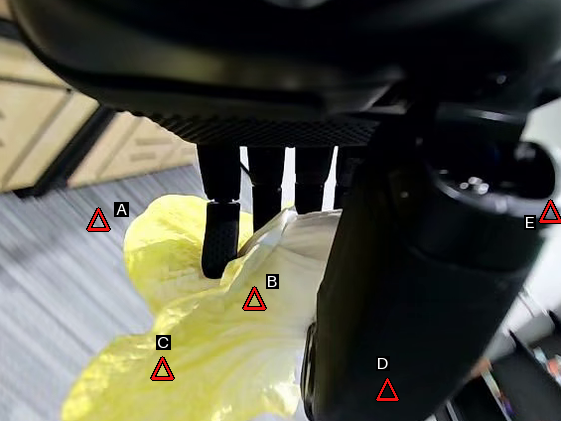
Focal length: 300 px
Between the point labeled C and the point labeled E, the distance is 152mm.
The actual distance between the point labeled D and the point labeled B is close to 83mm.
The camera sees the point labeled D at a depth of 67mm.
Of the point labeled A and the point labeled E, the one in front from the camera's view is the point labeled E.
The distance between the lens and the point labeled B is 141mm.
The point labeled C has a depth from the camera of 138mm.
